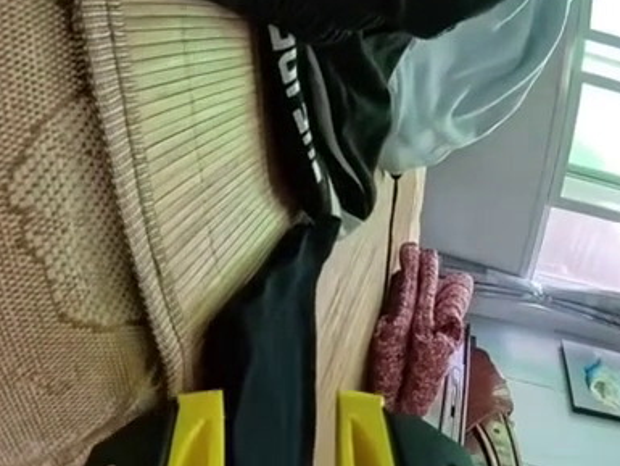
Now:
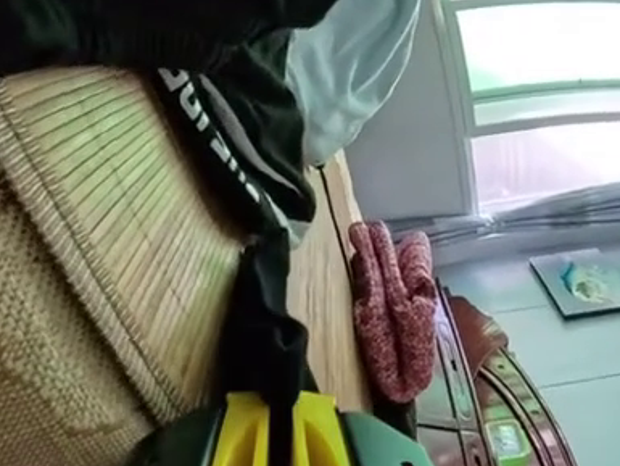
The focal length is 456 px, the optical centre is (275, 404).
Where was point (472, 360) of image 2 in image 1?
[472, 414]
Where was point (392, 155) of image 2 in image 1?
[468, 193]
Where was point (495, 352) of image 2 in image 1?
[496, 415]
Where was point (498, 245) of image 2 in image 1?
[537, 317]
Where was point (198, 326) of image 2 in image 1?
[222, 274]
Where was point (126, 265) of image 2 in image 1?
[172, 189]
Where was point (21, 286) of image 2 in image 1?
[66, 170]
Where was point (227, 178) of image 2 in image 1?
[297, 149]
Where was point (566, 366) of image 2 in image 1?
[557, 454]
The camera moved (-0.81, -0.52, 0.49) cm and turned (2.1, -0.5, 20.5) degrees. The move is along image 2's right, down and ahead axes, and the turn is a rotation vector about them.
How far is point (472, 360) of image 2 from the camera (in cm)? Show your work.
In image 1: (472, 414)
Lens distortion: too large to triangulate
Estimated depth: about 201.3 cm
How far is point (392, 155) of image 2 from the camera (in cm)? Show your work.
In image 1: (468, 193)
Lens distortion: too large to triangulate
Estimated depth: about 224.1 cm
